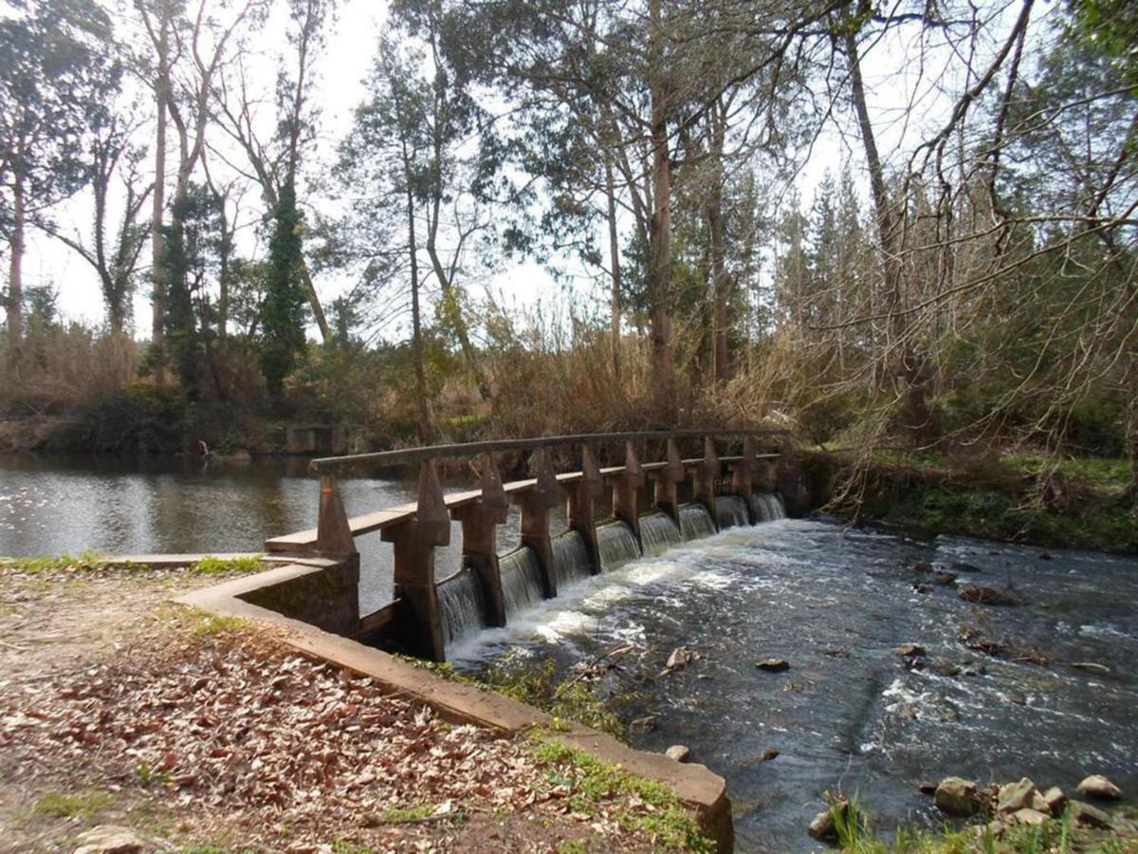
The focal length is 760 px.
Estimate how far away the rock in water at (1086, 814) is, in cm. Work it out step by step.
Edge pixels: (1069, 810), (1110, 819)
Physical span: about 22.5 cm
Span in pixels = sqrt((1110 - 1069)^2 + (819 - 810)^2) = 42 px
Distance = focal length * physical span / span in pixels = 760 * 22.5 / 42 = 407.1 cm
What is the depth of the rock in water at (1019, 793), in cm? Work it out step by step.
Edge pixels: (996, 795), (1035, 795)
Physical span: about 22.1 cm
Span in pixels = 1035 - 996 = 39 px
Distance = focal length * physical span / span in pixels = 760 * 22.1 / 39 = 430.7 cm
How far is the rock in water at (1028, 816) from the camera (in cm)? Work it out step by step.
Edge pixels: (1014, 812), (1050, 819)
Physical span: about 19.0 cm
Span in pixels = sqrt((1050 - 1014)^2 + (819 - 812)^2) = 37 px
Distance = focal length * physical span / span in pixels = 760 * 19.0 / 37 = 390.3 cm
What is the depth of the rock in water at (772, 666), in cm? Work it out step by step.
Edge pixels: (755, 665), (789, 666)
Physical span: about 32.0 cm
Span in pixels = sqrt((789 - 755)^2 + (666 - 665)^2) = 34 px
Distance = focal length * physical span / span in pixels = 760 * 32.0 / 34 = 715.3 cm
